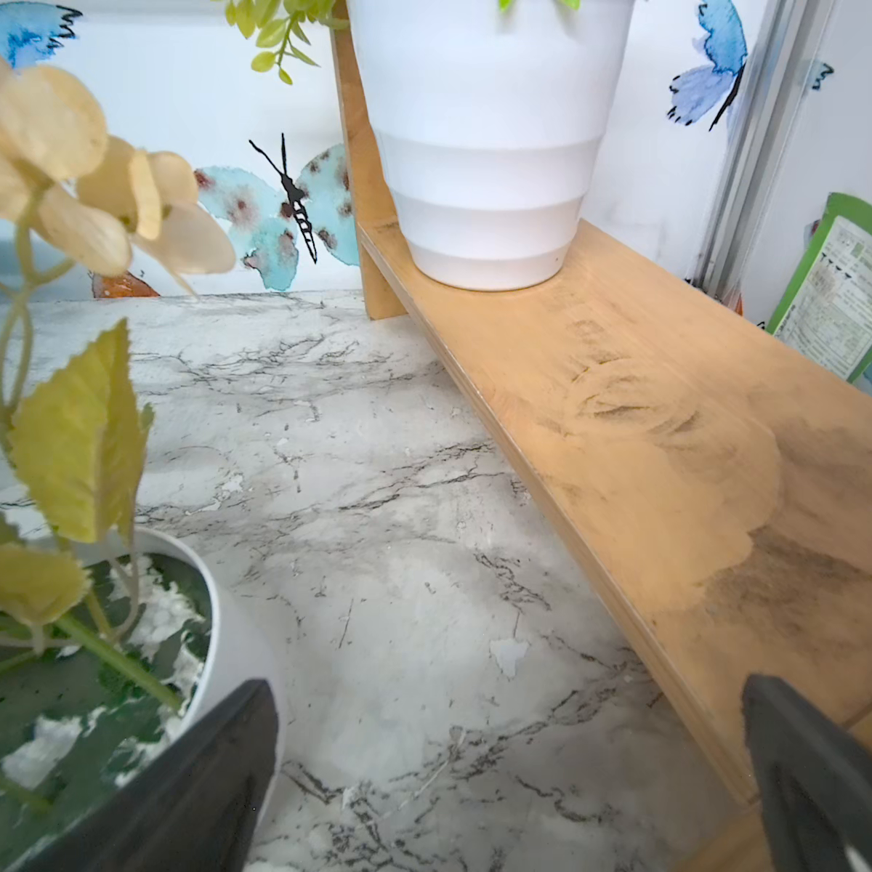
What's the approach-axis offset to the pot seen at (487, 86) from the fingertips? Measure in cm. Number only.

16.7

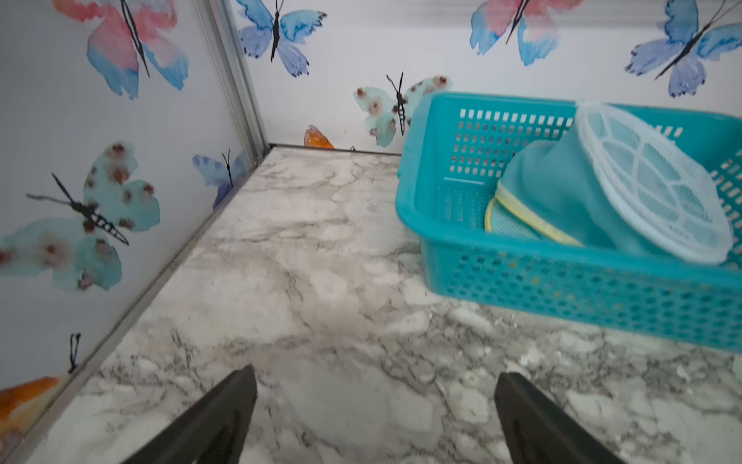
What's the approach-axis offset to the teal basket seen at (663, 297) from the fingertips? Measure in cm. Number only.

7.1

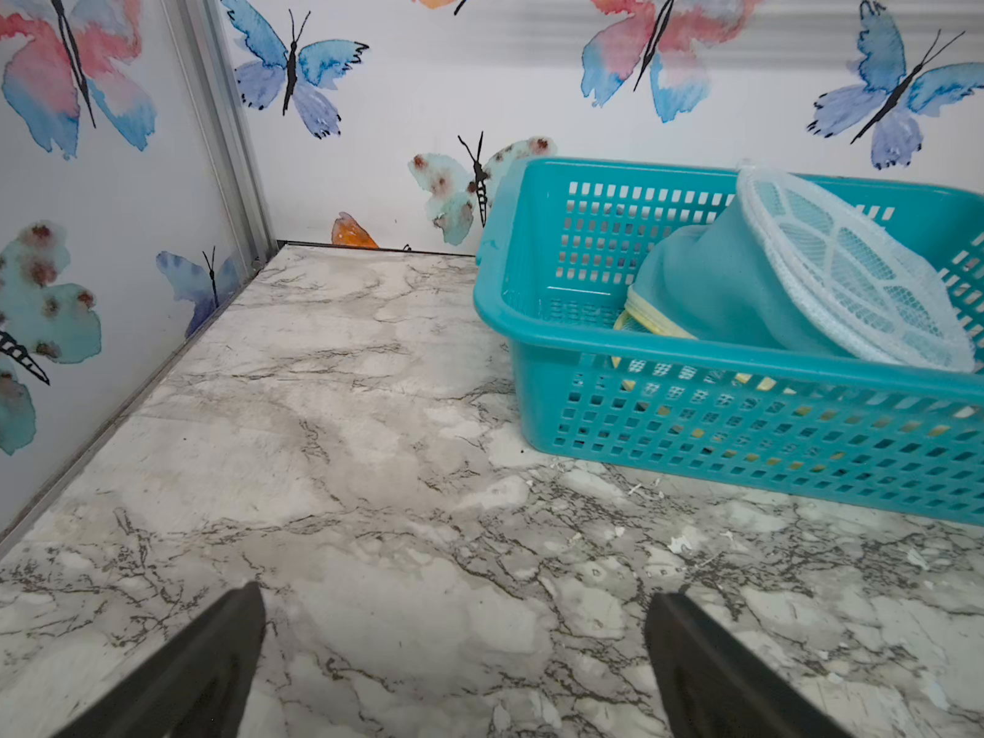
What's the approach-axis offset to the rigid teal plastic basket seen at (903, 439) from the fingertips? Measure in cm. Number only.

8.5

